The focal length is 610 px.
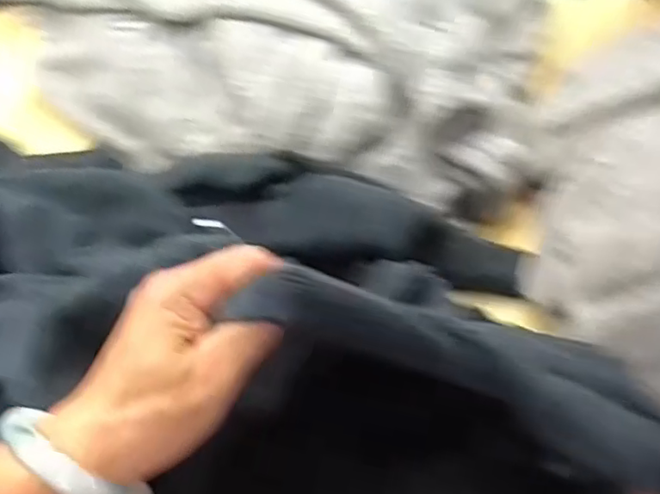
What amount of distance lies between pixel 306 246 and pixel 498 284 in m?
0.233

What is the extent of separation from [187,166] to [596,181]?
1.426 feet

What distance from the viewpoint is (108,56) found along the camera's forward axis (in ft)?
2.405

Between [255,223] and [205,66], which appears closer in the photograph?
[255,223]

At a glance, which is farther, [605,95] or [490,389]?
[605,95]

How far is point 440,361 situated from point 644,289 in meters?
0.430

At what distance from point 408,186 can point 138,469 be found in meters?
0.522

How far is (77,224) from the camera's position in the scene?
1.920 ft

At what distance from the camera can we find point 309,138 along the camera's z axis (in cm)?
68.7

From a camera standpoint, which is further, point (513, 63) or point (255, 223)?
point (513, 63)

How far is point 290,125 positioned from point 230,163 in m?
0.088

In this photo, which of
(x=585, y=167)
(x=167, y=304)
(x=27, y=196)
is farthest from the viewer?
(x=585, y=167)

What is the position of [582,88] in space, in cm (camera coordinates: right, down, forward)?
(29.0, -17.9, 76.4)

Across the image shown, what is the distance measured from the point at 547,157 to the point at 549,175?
0.025 m

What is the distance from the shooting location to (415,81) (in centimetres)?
66.9

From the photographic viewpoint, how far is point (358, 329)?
0.277 meters

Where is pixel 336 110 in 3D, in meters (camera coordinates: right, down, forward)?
(0.005, -0.141, 0.671)

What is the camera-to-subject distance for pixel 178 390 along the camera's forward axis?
228mm

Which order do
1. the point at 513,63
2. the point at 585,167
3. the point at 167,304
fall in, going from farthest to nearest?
the point at 513,63 > the point at 585,167 > the point at 167,304

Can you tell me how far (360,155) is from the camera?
68.8cm

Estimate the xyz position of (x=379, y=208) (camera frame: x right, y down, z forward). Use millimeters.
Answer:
(51, -37, 657)

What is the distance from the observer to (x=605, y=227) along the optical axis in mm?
658

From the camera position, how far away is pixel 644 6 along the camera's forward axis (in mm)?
1038
